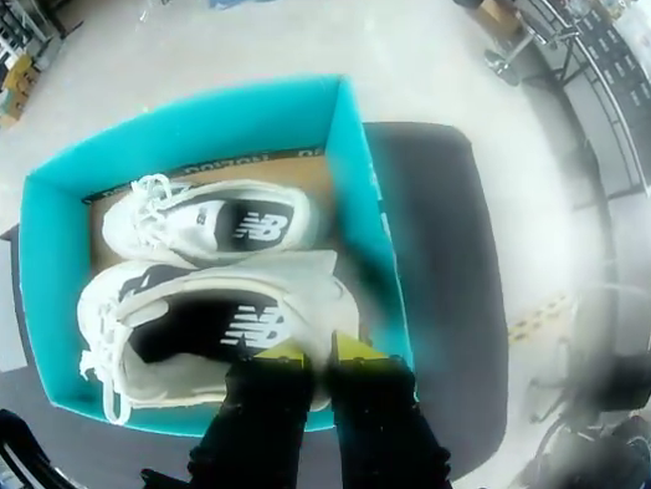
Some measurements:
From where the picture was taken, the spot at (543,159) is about 1316 mm away.
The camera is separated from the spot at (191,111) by 194 mm.
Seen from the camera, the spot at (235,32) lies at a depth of 1151 mm.
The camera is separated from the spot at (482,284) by 355 mm.
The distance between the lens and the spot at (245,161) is 317 mm.
